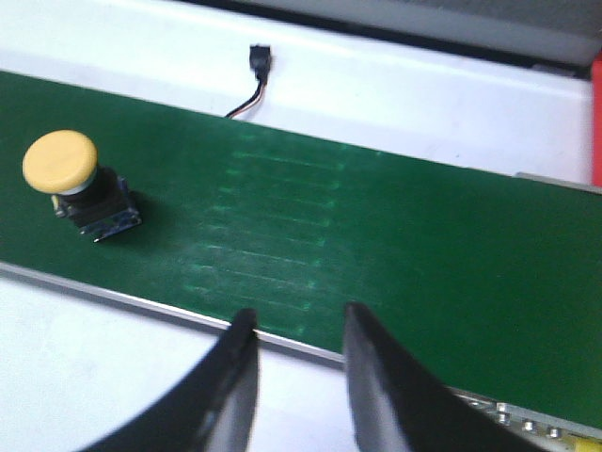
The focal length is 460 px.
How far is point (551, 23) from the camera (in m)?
0.388
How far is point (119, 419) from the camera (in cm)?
32.7
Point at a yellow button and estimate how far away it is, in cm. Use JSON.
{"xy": [59, 162], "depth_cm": 24.0}
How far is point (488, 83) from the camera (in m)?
0.439
